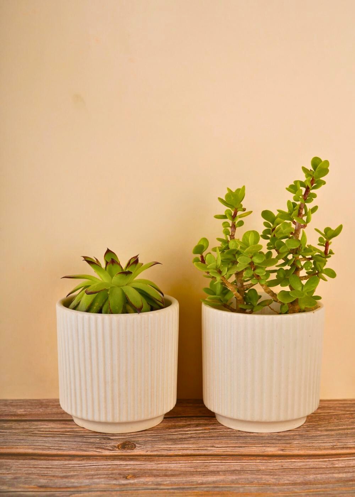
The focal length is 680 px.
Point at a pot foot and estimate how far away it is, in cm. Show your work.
Position in the image: (260, 425)
Opposite edges: (217, 420), (302, 424)
Span in the image = sqrt((302 - 217)^2 + (424 - 420)^2) = 85 px
Real span ≈ 7.1 cm
Distance = focal length * real span / span in the image = 680 * 7.1 / 85 = 56.8 cm
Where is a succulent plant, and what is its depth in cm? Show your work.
Position in the image: (277, 255)
Opposite edges: (214, 306), (328, 172)
Span in the image = sqrt((328 - 214)^2 + (306 - 172)^2) = 176 px
Real span ≈ 14.6 cm
Distance = focal length * real span / span in the image = 680 * 14.6 / 176 = 56.4 cm
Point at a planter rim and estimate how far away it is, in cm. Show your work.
Position in the image: (264, 315)
Opposite edges: (203, 307), (323, 309)
Span in the image = sqrt((323 - 203)^2 + (309 - 307)^2) = 120 px
Real span ≈ 9.6 cm
Distance = focal length * real span / span in the image = 680 * 9.6 / 120 = 54.4 cm
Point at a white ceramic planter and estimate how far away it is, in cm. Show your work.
Position in the image: (117, 366)
Opposite edges: (82, 426), (166, 295)
Span in the image = sqrt((166 - 82)^2 + (426 - 295)^2) = 156 px
Real span ≈ 12.5 cm
Distance = focal length * real span / span in the image = 680 * 12.5 / 156 = 54.5 cm
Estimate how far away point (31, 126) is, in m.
0.612
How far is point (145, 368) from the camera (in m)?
0.549
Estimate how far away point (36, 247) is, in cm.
62.1
